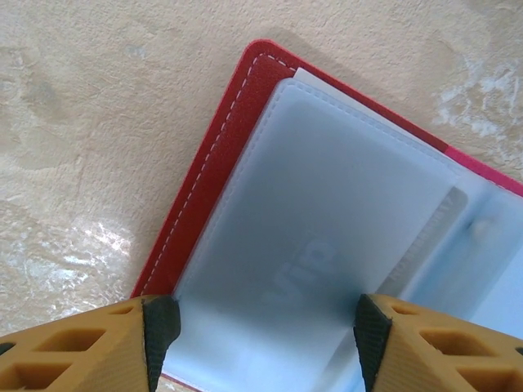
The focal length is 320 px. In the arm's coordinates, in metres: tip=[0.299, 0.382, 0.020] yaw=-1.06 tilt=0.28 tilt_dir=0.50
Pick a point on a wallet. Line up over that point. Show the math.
Wallet: at (214, 155)
Going straight down, the gripper lands at: (261, 310)
Gap right in the image ~ -0.013 m
Gap up in the image ~ 0.044 m
Image right, in the arm's axes = (cos(yaw), sin(yaw)) = (cos(-1.06), sin(-1.06)) = (0.489, -0.872)
Image up, in the arm's axes = (-sin(yaw), cos(yaw)) = (0.872, 0.489)
Move = gap right * image right + gap up * image up = -0.013 * (0.489, -0.872) + 0.044 * (0.872, 0.489) = (0.032, 0.033) m
Target = tip + move = (0.299, 0.382) + (0.032, 0.033) = (0.331, 0.415) m
Distance to move = sqrt(0.032**2 + 0.033**2) = 0.046 m
Lined up to begin with (within 0.02 m)? 0.046 >= 0.02, so no
